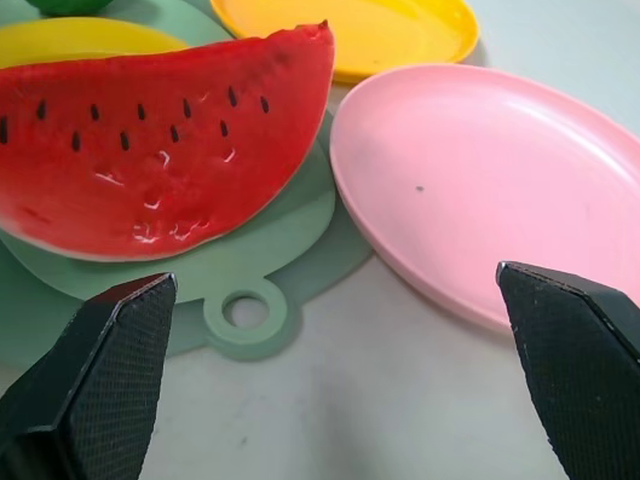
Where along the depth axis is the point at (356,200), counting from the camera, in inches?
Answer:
9.2
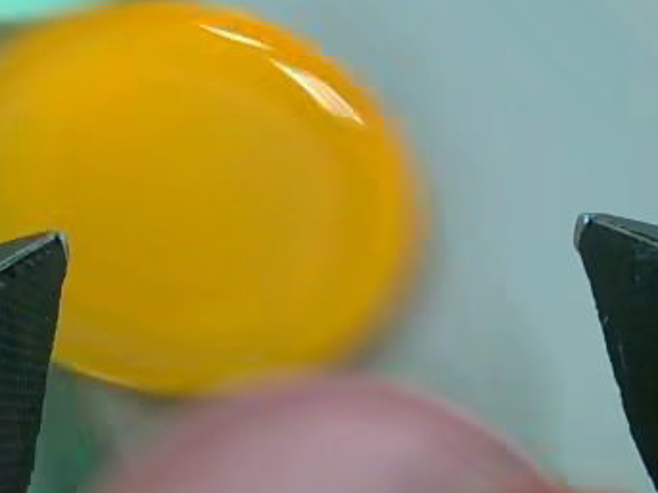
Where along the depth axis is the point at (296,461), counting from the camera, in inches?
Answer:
10.7
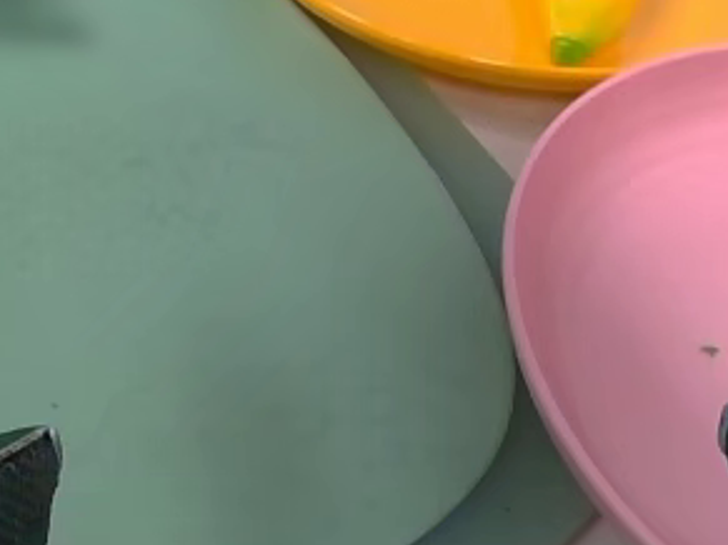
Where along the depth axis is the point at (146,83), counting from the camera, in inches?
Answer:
11.4
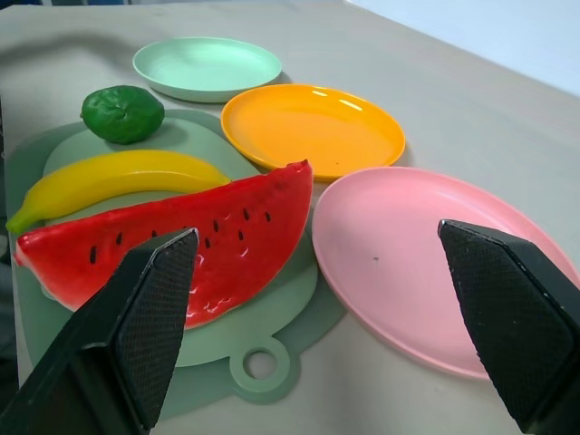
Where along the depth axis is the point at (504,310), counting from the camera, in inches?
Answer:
2.8
